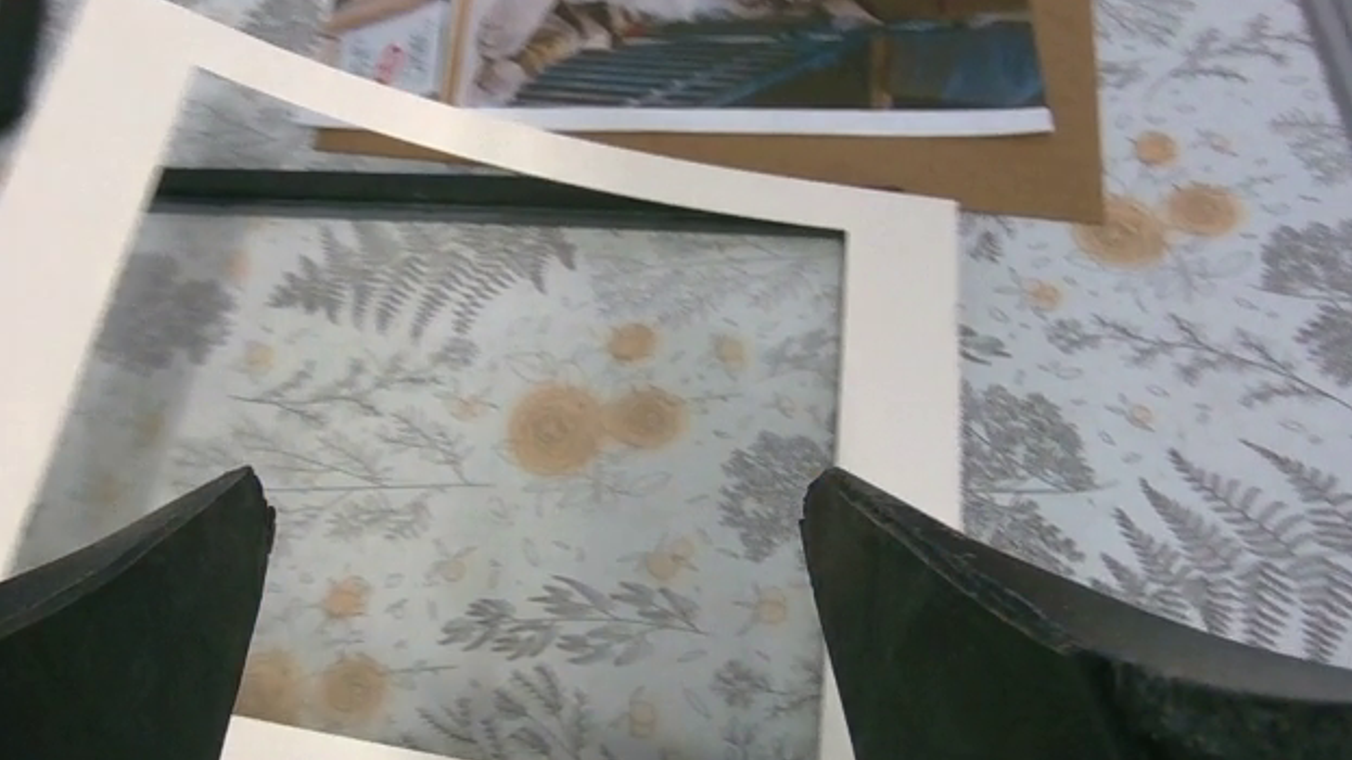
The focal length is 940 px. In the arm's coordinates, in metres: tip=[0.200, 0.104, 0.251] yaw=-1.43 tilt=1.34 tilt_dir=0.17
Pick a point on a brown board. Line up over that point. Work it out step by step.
Brown board: at (1012, 172)
Where the gripper would land: (618, 703)
Gap right in the image ≈ 0.204 m
Gap up in the image ≈ 0.243 m
Image right, in the arm's axes = (cos(yaw), sin(yaw)) = (cos(-1.43), sin(-1.43)) = (0.140, -0.990)
Image up, in the arm's axes = (-sin(yaw), cos(yaw)) = (0.990, 0.140)
Move = gap right × image right + gap up × image up = 0.204 × (0.140, -0.990) + 0.243 × (0.990, 0.140) = (0.269, -0.168) m
Target = tip + move = (0.200, 0.104) + (0.269, -0.168) = (0.469, -0.064) m
Length of the move = √(0.269² + (-0.168)²) = 0.317 m
Lined up before moving (within 0.02 m)? 0.317 ≥ 0.02, so no
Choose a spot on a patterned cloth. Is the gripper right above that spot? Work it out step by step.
Patterned cloth: at (1203, 398)
Where the gripper would land: (618, 703)
Gap right in the image ≈ 0.256 m
Gap up in the image ≈ 0.118 m
Image right, in the arm's axes = (cos(yaw), sin(yaw)) = (cos(-1.43), sin(-1.43)) = (0.140, -0.990)
Image up, in the arm's axes = (-sin(yaw), cos(yaw)) = (0.990, 0.140)
Move = gap right × image right + gap up × image up = 0.256 × (0.140, -0.990) + 0.118 × (0.990, 0.140) = (0.153, -0.237) m
Target = tip + move = (0.200, 0.104) + (0.153, -0.237) = (0.353, -0.133) m
Length of the move = √(0.153² + (-0.237)²) = 0.282 m
Lined up (within 0.02 m)? 0.282 ≥ 0.02, so no
